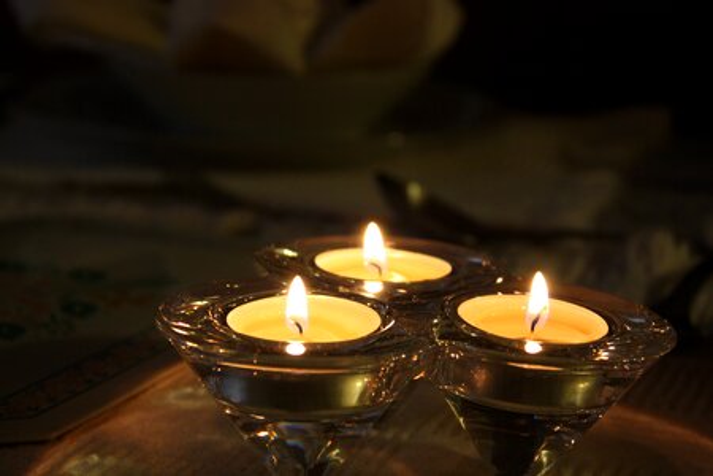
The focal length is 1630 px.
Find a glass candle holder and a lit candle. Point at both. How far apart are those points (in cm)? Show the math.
Glass candle holder: pixel (401, 281), depth ~ 42.3 cm
Lit candle: pixel (303, 318), depth ~ 39.3 cm
Difference in the image plane ~ 2.6 cm
Depth difference = 42.3 - 39.3 = 3.0 cm
Distance = sqrt(difference in the image plane**2 + depth difference**2) = sqrt(2.6**2 + 3.0**2) = 4.0 cm
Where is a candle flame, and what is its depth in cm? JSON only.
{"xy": [537, 303], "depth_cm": 40.4}
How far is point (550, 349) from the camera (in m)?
0.365
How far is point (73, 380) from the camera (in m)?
0.419
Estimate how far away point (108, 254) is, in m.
0.537
